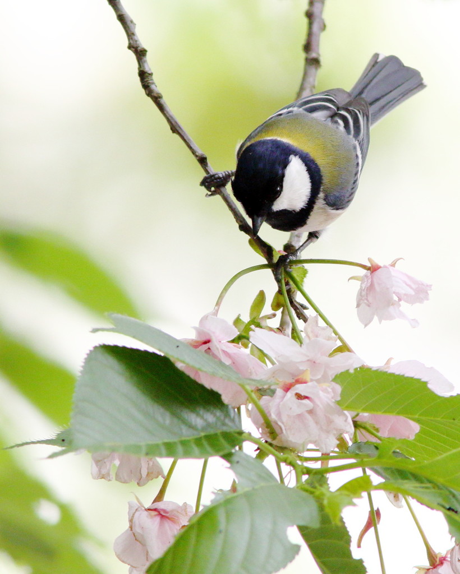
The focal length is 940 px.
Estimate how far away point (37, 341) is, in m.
0.29
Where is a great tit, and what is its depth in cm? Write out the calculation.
Location: (314, 150)
Endpoints: (247, 214), (406, 66)
Span in pixels = √((406 − 247)² + (214 − 66)²) = 217 px
Physical span ≈ 8.8 cm
Distance = focal length × physical span ÷ span in pixels = 940 × 8.8 ÷ 217 = 38.1 cm
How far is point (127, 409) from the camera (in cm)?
16.9
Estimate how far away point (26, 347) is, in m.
0.29
